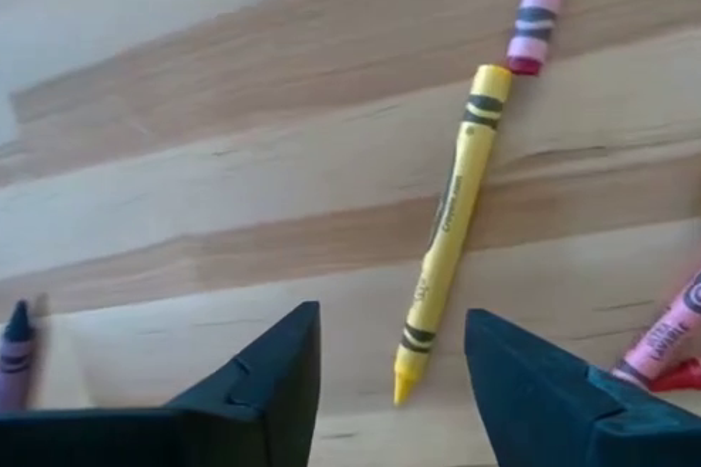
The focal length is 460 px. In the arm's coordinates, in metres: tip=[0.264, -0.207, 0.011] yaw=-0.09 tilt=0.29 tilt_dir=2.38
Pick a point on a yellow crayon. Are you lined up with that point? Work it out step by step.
Yellow crayon: pixel (447, 223)
Going straight down, the gripper lands at: (414, 303)
Gap right in the image ≈ 0.008 m
Gap up in the image ≈ 0.023 m
Image right, in the arm's axes = (cos(yaw), sin(yaw)) = (cos(-0.09), sin(-0.09)) = (0.996, -0.090)
Image up, in the arm's axes = (-sin(yaw), cos(yaw)) = (0.090, 0.996)
Move = gap right × image right + gap up × image up = 0.008 × (0.996, -0.090) + 0.023 × (0.090, 0.996) = (0.010, 0.022) m
New position = tip + move = (0.264, -0.207) + (0.010, 0.022) = (0.274, -0.185) m
Distance to move = √(0.010² + 0.022²) = 0.024 m
Lined up (within 0.02 m)? 0.024 ≥ 0.02, so no
